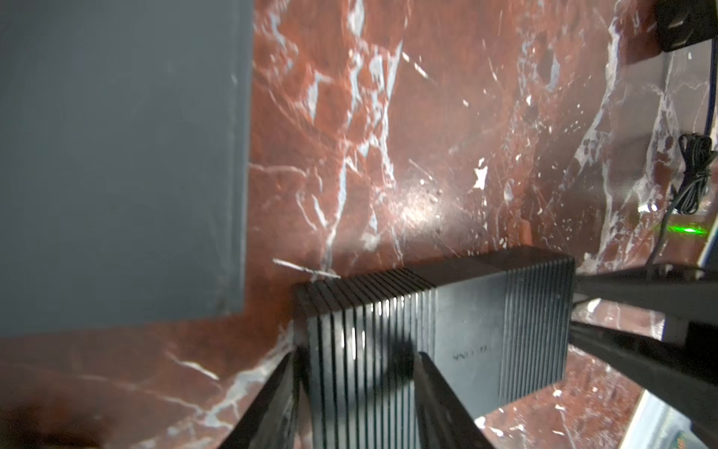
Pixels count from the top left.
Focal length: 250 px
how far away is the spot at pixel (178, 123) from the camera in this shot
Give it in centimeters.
6.0 cm, roughly.
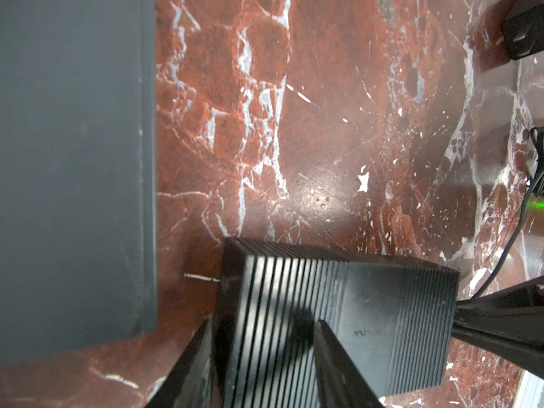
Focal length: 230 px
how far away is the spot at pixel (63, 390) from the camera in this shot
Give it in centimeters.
8.3 cm, roughly.
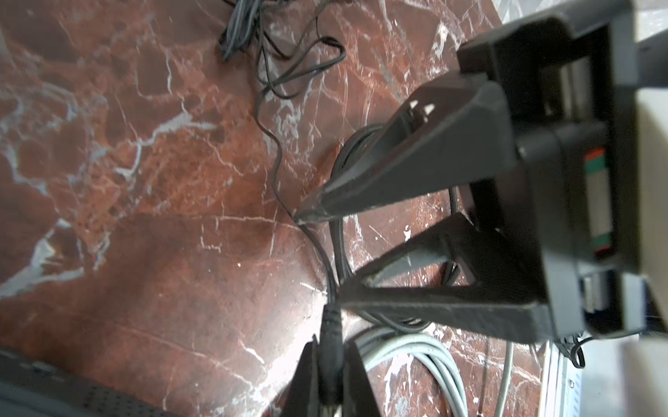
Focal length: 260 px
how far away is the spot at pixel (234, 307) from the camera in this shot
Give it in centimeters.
14.7 cm, roughly.
